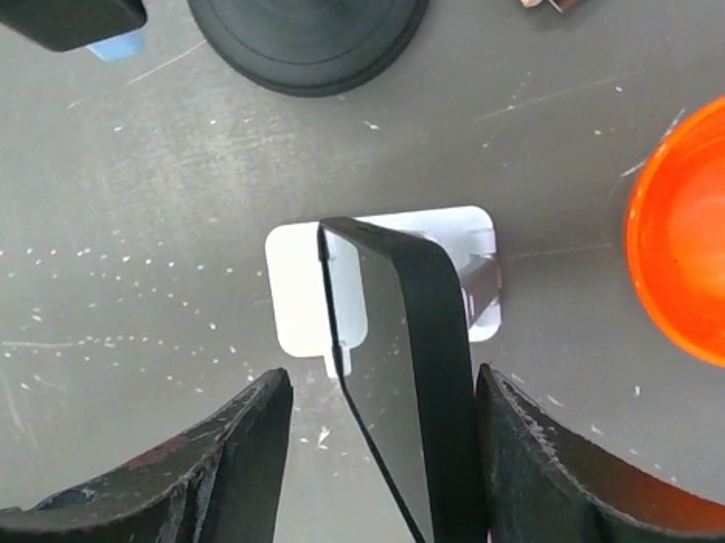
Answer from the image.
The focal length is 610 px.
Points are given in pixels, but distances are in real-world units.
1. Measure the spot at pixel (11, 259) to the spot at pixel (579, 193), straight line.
29.0cm
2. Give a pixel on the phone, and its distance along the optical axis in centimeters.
(407, 391), 13.7cm
